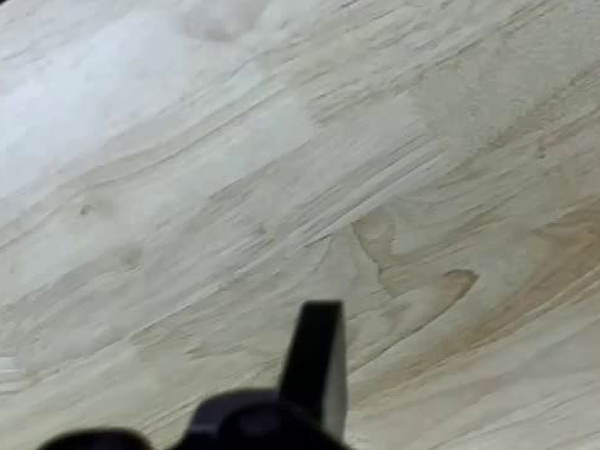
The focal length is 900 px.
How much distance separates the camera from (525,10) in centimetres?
44.0

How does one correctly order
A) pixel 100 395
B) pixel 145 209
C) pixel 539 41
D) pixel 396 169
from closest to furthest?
pixel 539 41 → pixel 396 169 → pixel 145 209 → pixel 100 395

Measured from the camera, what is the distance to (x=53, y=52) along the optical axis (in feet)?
1.624

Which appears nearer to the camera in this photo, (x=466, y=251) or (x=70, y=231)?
(x=466, y=251)

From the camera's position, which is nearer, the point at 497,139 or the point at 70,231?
the point at 497,139

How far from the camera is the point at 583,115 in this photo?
453 millimetres

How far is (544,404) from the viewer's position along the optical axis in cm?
52.0

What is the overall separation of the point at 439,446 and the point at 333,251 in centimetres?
14.3

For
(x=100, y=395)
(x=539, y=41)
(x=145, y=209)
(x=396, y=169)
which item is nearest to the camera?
(x=539, y=41)

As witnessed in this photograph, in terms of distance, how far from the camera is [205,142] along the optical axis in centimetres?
49.8

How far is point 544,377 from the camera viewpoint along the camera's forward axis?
1.684ft

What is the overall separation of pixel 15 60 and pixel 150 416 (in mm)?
224

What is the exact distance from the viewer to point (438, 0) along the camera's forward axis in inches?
17.56

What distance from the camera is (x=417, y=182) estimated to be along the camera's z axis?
484 mm

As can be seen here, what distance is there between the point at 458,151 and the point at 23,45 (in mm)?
235

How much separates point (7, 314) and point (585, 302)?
339 millimetres

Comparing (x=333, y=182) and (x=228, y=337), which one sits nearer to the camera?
(x=333, y=182)

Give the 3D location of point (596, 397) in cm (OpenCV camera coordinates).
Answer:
(17.5, 10.3, 51.3)

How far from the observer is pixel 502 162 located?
1.544 ft

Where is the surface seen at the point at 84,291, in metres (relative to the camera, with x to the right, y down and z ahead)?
(-0.124, 0.039, 0.547)

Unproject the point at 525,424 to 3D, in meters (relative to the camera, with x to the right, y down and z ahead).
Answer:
(0.136, 0.121, 0.527)

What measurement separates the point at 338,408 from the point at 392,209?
351 mm

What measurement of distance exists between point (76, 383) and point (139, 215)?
12.3 cm
